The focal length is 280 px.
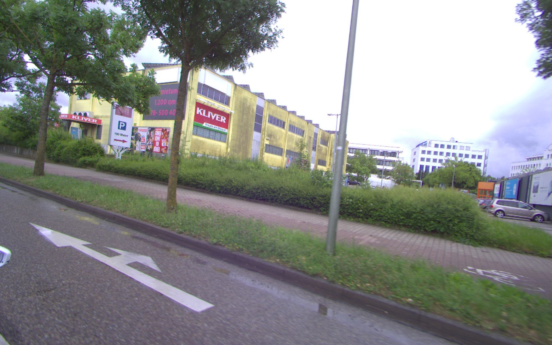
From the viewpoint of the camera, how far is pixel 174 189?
744cm

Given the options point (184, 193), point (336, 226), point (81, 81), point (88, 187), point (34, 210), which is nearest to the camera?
point (336, 226)

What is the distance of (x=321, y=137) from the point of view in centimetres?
6236

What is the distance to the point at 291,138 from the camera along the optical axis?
5069 centimetres

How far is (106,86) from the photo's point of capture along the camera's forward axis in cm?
1214

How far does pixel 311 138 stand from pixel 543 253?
50.7 m

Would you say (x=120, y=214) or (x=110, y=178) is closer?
(x=120, y=214)

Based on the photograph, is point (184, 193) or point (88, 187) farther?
point (184, 193)

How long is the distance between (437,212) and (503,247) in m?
1.94

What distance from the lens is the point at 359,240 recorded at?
24.7ft

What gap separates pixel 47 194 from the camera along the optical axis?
9378 millimetres

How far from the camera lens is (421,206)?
972 centimetres

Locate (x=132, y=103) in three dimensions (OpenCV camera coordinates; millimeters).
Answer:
(-6686, -3409, 13139)

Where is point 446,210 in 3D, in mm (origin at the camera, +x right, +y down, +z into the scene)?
(5581, 954, 9333)

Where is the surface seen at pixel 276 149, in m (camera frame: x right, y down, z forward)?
(-0.12, -4.94, 46.81)

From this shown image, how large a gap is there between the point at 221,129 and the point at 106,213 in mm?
28599

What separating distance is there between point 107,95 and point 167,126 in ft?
69.0

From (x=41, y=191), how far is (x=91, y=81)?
4908mm

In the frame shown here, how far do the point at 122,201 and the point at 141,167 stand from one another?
33.5ft

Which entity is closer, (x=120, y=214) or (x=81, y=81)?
(x=120, y=214)

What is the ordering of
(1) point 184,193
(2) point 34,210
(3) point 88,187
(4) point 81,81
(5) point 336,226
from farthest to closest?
(4) point 81,81 > (1) point 184,193 > (3) point 88,187 > (2) point 34,210 > (5) point 336,226

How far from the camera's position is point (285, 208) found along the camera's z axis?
11.9 m

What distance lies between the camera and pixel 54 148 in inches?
934
